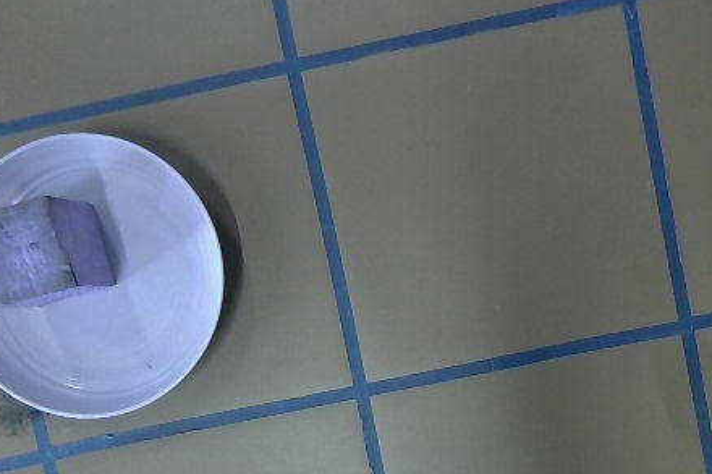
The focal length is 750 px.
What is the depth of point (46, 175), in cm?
53.6
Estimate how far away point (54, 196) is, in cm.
54.1
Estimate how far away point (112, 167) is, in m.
0.537
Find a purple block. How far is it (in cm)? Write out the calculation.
Position in the image: (44, 249)
Edges: (28, 201), (55, 299)
Size in the image = √((55 - 28)² + (299 - 201)²) = 102 px
Physical size ≈ 6.6 cm
Distance from the camera = focal length × physical size / size in the image = 750 × 6.6 / 102 = 48.5 cm
